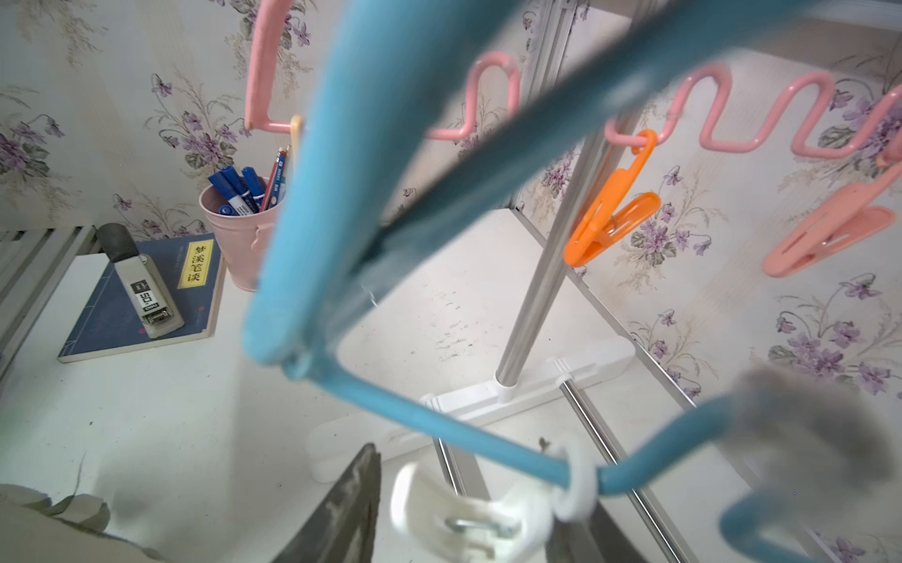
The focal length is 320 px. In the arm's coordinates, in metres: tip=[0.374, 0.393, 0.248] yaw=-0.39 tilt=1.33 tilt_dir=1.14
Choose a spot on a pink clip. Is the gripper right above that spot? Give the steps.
Pink clip: pixel (828, 235)
Where the gripper would land: below the image
Gap right in the image ≈ 0.213 m
Gap up in the image ≈ 0.117 m
Image right, in the arm's axes = (cos(yaw), sin(yaw)) = (cos(-0.39), sin(-0.39)) = (0.925, -0.380)
Image up, in the arm's axes = (-sin(yaw), cos(yaw)) = (0.380, 0.925)
Move = gap right × image right + gap up × image up = 0.213 × (0.925, -0.380) + 0.117 × (0.380, 0.925) = (0.241, 0.027) m
Goal = tip + move = (0.374, 0.393) + (0.241, 0.027) = (0.615, 0.420) m
Distance to move = √(0.241² + 0.027²) = 0.243 m
Lined up (within 0.02 m)? 0.243 ≥ 0.02, so no
